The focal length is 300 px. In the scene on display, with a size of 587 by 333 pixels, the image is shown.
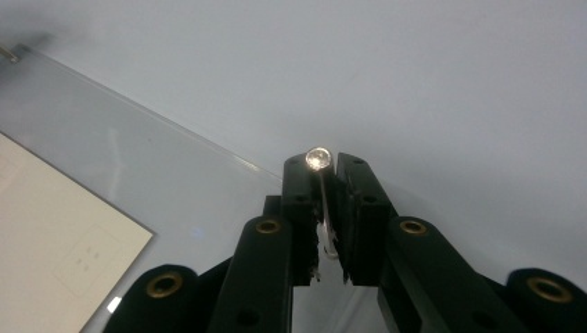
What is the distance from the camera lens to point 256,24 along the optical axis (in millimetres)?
217

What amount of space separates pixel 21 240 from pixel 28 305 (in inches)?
1.51

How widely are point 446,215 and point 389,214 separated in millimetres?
62

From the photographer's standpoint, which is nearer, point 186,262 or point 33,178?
point 186,262

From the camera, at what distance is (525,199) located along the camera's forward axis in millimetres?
120

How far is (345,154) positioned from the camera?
0.353 ft

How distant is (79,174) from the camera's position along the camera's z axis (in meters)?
0.174

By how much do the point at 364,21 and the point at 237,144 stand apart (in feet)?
0.388

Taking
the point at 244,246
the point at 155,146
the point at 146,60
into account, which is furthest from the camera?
the point at 146,60

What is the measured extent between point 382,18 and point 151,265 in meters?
0.196

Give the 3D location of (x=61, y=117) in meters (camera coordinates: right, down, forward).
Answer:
(-0.158, -0.034, 0.204)

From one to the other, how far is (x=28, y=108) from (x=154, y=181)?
0.138 metres

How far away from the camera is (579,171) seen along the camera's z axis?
0.399ft

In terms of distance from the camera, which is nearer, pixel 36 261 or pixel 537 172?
pixel 537 172

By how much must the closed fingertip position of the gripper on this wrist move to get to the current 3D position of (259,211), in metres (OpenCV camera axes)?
(-0.024, 0.012, 0.028)

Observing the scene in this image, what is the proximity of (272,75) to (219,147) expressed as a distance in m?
0.058

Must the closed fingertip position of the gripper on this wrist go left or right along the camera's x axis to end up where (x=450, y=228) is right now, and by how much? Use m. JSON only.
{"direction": "right", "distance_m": 0.055}

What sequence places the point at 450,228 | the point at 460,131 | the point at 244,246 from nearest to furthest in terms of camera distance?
the point at 244,246
the point at 450,228
the point at 460,131

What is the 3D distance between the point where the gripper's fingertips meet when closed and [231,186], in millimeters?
54

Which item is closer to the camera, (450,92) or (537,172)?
(537,172)

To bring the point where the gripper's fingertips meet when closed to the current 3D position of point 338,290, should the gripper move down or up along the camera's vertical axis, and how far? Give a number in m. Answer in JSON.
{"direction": "down", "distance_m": 0.040}

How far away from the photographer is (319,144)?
15.3cm

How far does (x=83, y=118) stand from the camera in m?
0.199

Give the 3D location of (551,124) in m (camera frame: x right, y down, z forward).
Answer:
(0.117, -0.019, 0.134)

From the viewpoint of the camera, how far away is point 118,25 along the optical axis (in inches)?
10.03

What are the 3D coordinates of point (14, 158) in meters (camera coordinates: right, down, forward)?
(-0.178, -0.005, 0.191)

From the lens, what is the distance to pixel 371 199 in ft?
0.256
